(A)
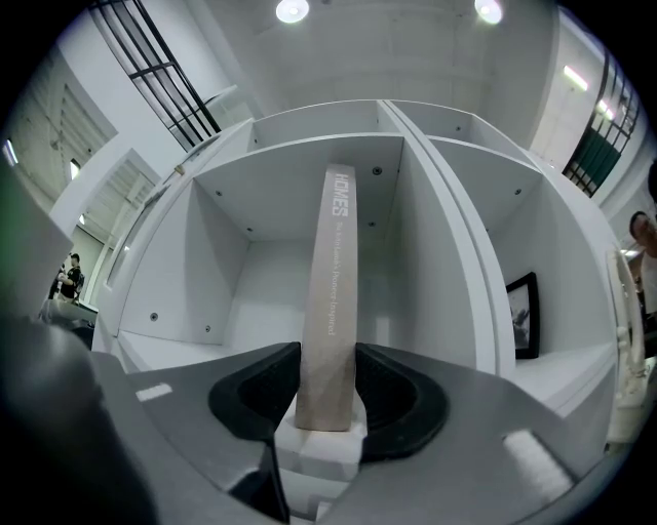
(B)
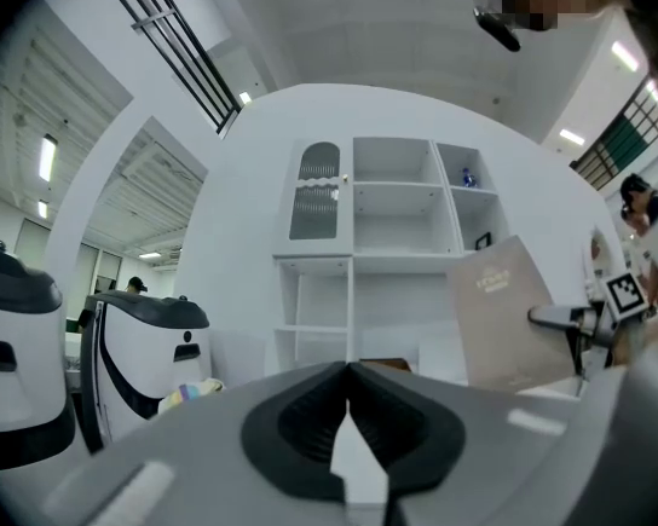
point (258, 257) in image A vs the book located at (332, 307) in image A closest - The book located at (332, 307) in image A
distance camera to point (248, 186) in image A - 27.1 cm
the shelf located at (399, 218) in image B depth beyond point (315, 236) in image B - 24.1 cm
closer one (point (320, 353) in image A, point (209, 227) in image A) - Point (320, 353) in image A
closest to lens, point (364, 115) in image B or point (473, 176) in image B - Point (473, 176) in image B
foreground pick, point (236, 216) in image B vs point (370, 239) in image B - Point (370, 239) in image B
